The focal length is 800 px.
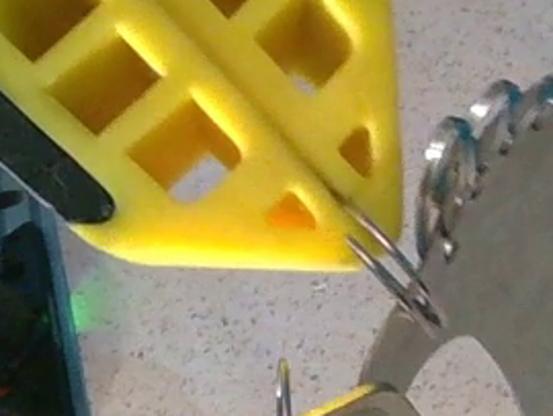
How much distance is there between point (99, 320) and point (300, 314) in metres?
0.135

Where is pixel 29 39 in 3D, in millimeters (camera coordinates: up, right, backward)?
(19, -28, -89)

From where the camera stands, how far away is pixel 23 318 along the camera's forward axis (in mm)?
459

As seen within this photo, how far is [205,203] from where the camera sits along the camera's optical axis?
0.094 meters

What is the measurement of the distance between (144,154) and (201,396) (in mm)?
321

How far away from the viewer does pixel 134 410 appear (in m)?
0.414

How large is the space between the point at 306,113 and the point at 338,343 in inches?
11.51

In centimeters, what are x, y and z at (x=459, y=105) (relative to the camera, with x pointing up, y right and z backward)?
(5.5, 9.9, -43.1)

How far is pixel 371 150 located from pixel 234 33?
0.074 ft

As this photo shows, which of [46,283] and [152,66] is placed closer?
[152,66]

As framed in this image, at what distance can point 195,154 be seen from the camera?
101 millimetres

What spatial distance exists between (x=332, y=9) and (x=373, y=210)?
0.025 meters

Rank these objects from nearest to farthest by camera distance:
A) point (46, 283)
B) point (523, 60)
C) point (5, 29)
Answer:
point (5, 29) < point (523, 60) < point (46, 283)

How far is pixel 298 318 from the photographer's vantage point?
0.398m

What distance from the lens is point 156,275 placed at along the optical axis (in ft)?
1.538

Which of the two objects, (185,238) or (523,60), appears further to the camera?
(523,60)

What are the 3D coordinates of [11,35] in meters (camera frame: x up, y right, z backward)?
(0.019, -0.029, -0.086)

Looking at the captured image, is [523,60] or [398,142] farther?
[523,60]

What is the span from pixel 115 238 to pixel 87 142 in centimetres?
1.1

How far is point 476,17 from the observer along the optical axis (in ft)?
1.538

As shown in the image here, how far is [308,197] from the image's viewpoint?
97 millimetres

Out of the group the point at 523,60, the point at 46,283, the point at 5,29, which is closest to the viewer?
the point at 5,29

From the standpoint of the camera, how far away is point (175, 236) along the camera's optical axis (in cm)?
9.3
